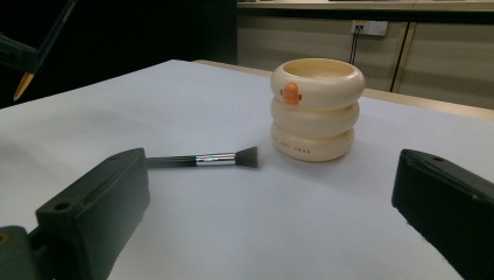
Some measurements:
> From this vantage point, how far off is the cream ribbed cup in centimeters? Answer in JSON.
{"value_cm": 24.5}
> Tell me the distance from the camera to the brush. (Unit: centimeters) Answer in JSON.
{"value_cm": 28.9}
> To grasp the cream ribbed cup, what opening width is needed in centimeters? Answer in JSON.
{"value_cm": 9.6}
